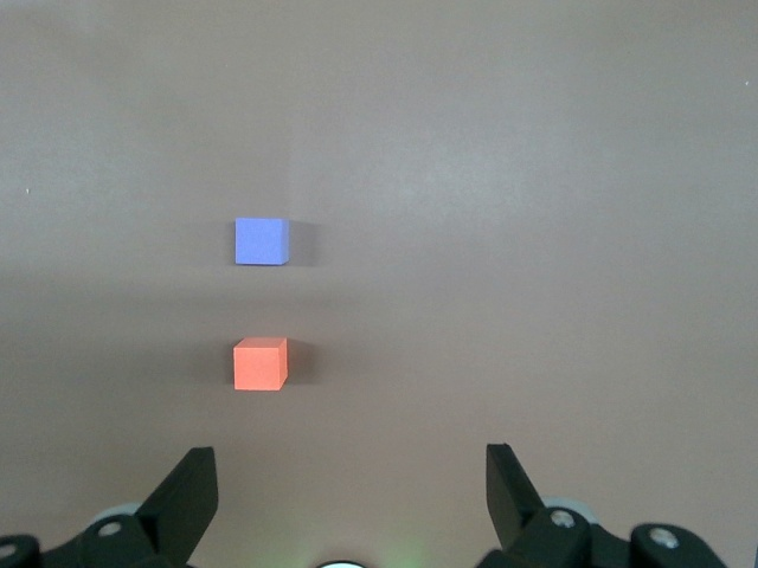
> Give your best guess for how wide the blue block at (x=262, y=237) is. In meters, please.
approx. 0.067 meters
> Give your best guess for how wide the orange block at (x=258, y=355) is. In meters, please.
approx. 0.070 meters
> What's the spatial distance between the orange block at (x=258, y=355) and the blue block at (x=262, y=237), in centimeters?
approx. 16.1 centimeters
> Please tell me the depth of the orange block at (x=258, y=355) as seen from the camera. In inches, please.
approx. 24.5 inches
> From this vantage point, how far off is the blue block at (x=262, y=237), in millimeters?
approx. 599 millimeters
